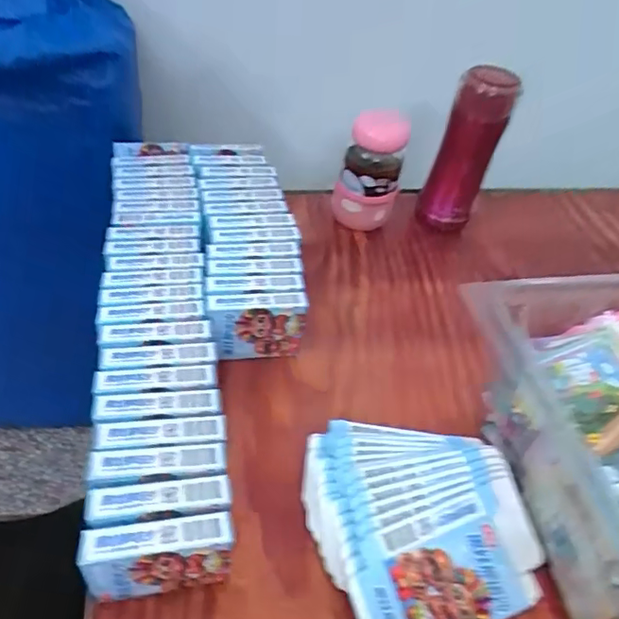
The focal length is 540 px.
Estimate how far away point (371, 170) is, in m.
0.62
